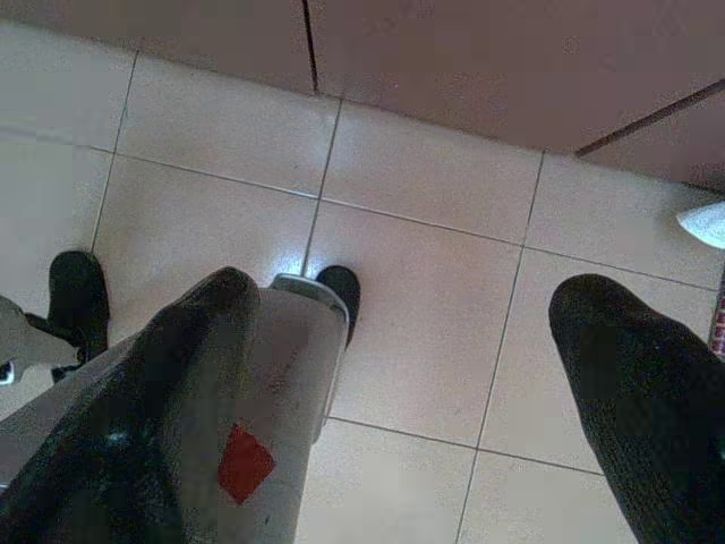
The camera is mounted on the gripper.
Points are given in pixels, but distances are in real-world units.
Please determine how far apart point (582, 246) and point (467, 229) are.
Around 0.17m.
Give the 3D distance separating point (65, 160) and point (460, 128).
Around 0.55m.
camera to point (42, 164) distance pls
Around 0.63m.
Give me the direct distance from point (636, 62) to point (139, 256).
Around 0.63m.
Please tell me the depth of point (139, 256) as seen from the camera.
Around 0.65m.
